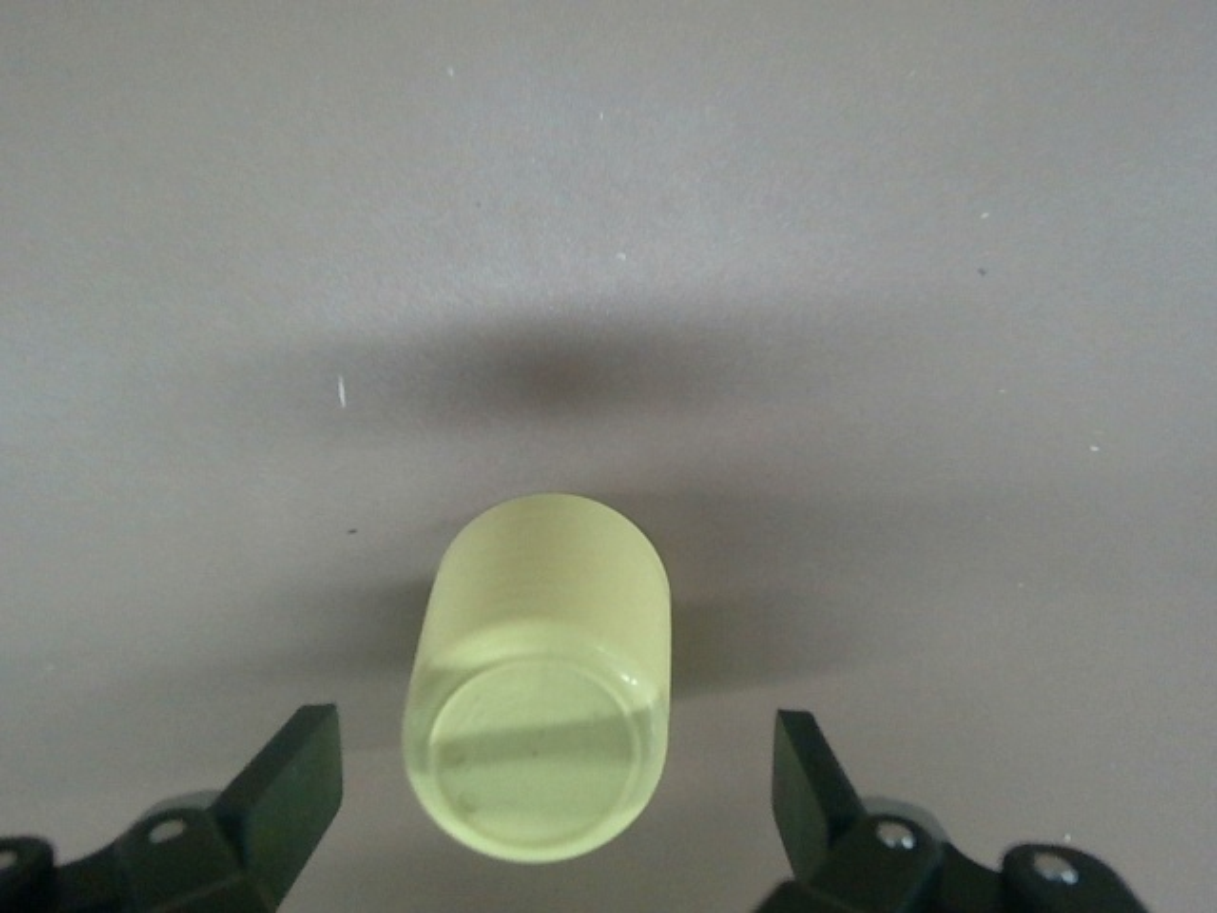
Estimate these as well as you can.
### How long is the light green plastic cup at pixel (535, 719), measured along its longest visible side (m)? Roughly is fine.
0.10 meters

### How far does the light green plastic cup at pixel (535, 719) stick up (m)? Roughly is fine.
0.08 meters

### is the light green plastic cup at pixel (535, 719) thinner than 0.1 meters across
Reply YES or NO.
YES

